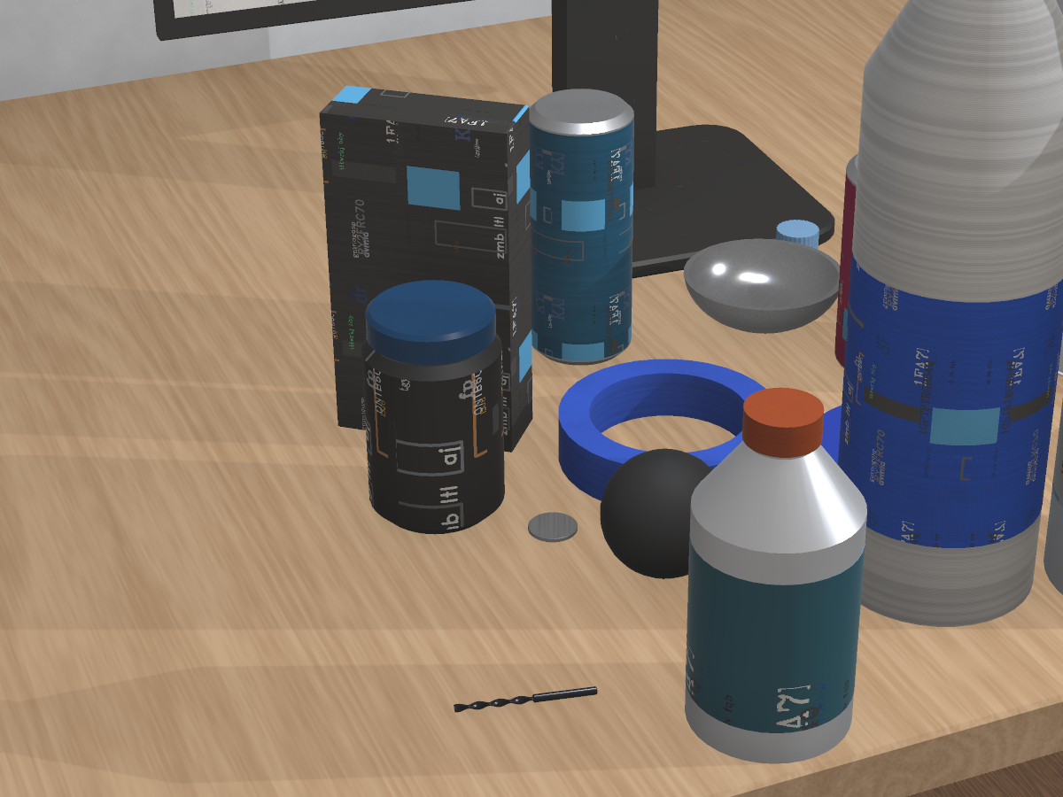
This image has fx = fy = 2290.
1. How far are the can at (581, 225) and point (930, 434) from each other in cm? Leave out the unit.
26.6
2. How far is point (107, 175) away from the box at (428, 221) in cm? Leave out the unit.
40.2
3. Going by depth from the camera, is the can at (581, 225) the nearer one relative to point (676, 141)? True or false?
True
